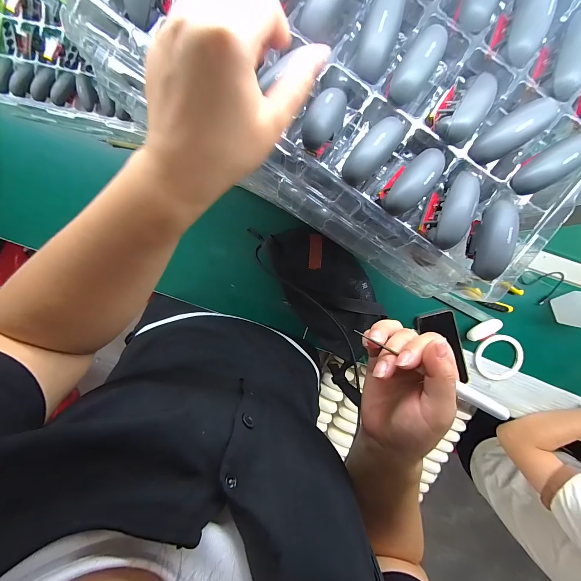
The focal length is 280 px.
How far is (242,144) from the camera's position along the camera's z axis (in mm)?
168

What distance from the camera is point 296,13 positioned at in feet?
0.731

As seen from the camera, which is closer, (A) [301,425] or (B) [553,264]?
(A) [301,425]

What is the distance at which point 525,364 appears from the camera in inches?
23.23

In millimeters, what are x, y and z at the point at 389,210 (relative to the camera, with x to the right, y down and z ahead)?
(81, -65, 231)

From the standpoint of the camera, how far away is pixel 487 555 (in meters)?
1.489

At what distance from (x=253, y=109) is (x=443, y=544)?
2.285 metres

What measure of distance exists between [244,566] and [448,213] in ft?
0.909

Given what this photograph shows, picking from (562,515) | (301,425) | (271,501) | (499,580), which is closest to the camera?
(271,501)

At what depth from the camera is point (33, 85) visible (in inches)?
21.30

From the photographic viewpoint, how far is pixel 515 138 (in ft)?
0.708

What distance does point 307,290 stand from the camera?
1.719 ft

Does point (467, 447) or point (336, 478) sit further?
point (467, 447)

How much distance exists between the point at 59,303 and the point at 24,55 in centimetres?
68.2

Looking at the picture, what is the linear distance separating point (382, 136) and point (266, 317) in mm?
463

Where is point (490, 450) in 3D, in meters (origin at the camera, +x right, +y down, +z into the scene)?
(0.530, 0.422, 0.748)

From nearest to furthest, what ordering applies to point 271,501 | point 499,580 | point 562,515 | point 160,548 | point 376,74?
point 160,548
point 271,501
point 376,74
point 562,515
point 499,580

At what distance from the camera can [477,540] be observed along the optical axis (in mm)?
1507

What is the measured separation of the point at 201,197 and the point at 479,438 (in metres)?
0.954

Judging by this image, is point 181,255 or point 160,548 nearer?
point 160,548

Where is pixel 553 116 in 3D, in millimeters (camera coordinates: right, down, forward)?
(201, -133, 217)

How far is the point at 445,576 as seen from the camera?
1582 millimetres

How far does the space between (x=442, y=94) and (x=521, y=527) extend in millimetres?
891
